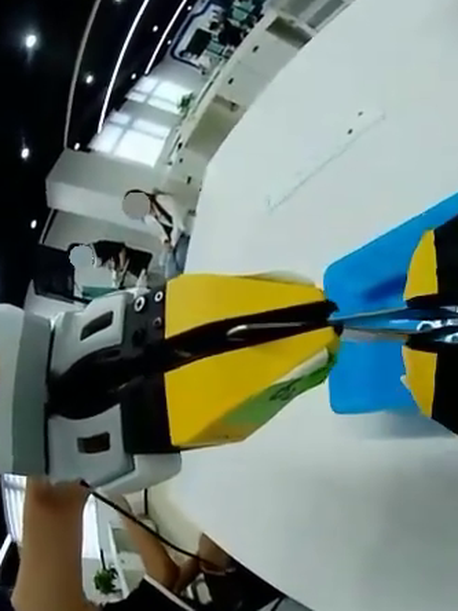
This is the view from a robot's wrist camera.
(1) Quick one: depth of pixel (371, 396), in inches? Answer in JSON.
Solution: {"result_in": 7.9}
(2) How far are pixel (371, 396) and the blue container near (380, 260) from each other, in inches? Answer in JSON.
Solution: {"result_in": 4.3}
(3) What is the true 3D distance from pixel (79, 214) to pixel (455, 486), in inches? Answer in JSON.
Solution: {"result_in": 207.5}
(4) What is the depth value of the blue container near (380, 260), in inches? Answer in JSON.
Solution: {"result_in": 8.1}
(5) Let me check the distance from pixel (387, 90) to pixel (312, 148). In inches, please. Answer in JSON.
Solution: {"result_in": 6.3}
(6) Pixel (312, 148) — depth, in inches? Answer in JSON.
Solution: {"result_in": 16.0}
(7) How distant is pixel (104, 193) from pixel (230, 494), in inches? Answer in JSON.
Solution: {"result_in": 169.2}
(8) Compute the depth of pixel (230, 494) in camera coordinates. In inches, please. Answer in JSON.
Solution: {"result_in": 15.1}
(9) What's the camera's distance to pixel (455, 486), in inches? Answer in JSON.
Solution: {"result_in": 4.9}
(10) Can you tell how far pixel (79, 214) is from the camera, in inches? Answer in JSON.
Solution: {"result_in": 169.9}
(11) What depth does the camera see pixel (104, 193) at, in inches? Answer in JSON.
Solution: {"result_in": 147.8}
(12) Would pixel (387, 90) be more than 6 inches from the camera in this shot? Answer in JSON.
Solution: {"result": true}
